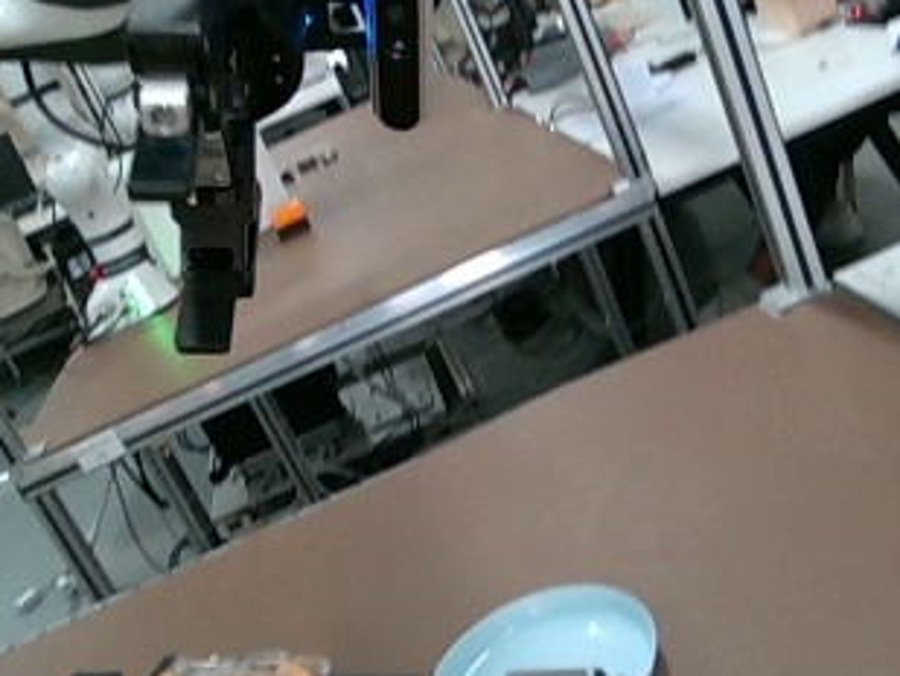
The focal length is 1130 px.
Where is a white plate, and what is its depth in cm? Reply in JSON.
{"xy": [575, 625], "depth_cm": 86.8}
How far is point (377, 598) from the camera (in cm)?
106.5
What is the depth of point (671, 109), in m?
2.33
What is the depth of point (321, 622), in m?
1.06
